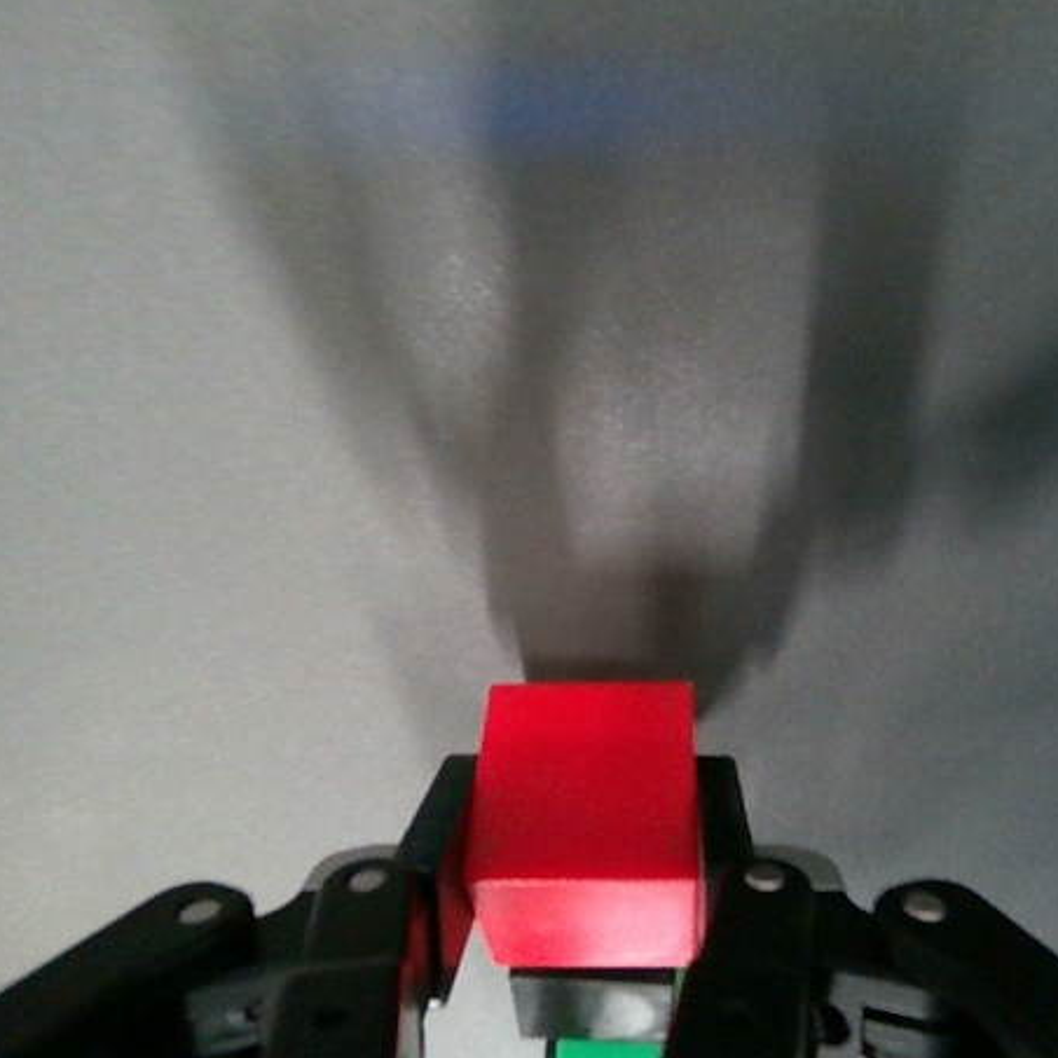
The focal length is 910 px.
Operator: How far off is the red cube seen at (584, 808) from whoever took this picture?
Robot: 13.7 centimeters
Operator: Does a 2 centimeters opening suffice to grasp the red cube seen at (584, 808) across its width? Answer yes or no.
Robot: no
